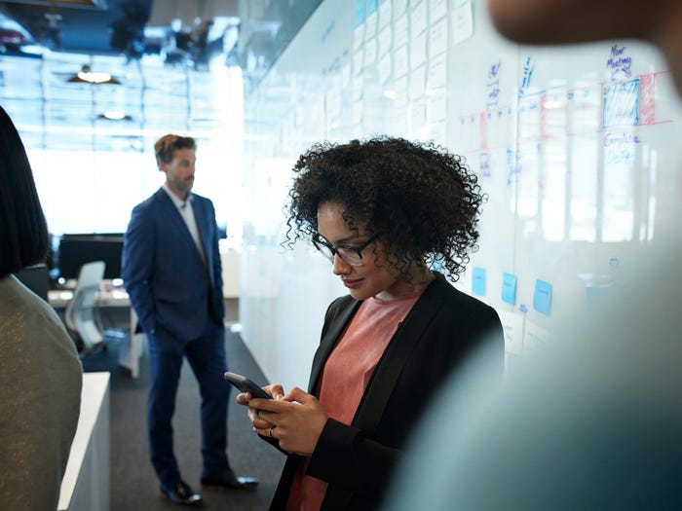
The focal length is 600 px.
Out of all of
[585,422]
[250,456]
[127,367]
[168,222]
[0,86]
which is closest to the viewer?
[585,422]

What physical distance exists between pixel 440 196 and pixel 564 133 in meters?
0.33

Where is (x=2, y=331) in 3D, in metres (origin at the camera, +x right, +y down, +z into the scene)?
(-0.54, 0.12, 0.94)

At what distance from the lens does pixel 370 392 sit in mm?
1048

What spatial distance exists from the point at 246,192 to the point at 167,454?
383 cm

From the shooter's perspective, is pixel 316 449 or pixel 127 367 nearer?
pixel 316 449

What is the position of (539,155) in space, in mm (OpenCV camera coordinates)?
(447, -226, 1343)

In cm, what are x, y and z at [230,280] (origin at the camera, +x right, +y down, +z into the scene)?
(-154, 35, 831)

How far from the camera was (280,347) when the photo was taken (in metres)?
4.29

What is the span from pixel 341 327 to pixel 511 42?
1.01 meters

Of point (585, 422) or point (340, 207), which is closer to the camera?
point (585, 422)

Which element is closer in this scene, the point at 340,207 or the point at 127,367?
the point at 340,207

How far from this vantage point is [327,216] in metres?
1.18

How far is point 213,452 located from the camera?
9.78 ft

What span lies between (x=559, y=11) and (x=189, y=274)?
275cm

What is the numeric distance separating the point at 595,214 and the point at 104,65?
33.5 feet

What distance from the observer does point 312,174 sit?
4.07 ft

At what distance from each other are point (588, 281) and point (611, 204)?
0.16 meters

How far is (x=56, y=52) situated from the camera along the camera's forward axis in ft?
30.0

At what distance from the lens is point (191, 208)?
9.82ft

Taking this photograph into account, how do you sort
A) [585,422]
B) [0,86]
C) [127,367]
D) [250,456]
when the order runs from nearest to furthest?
[585,422], [250,456], [127,367], [0,86]

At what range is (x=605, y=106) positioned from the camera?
1114mm

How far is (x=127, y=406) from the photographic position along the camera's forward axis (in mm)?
4352
